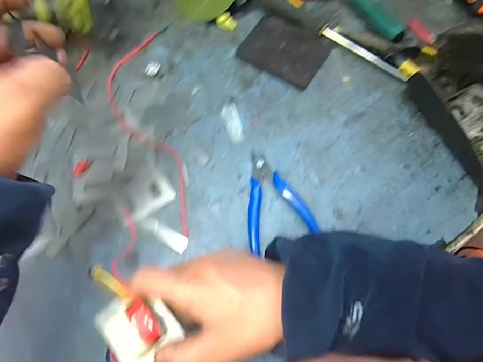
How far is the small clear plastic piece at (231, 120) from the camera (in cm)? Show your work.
Edge pixels: (226, 104), (240, 143)
Physical size: about 5.2 cm
Size in pixels = sqrt((240 - 226)^2 + (143 - 104)^2) = 41 px
Focal length: about 320 px
Depth = focal length * physical size / size in pixels = 320 * 5.2 / 41 = 40.6 cm
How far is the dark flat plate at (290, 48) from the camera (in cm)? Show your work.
Edge pixels: (249, 32), (319, 68)
Physical size: about 10.5 cm
Size in pixels = sqrt((319 - 249)^2 + (68 - 32)^2) = 79 px
Depth = focal length * physical size / size in pixels = 320 * 10.5 / 79 = 42.5 cm
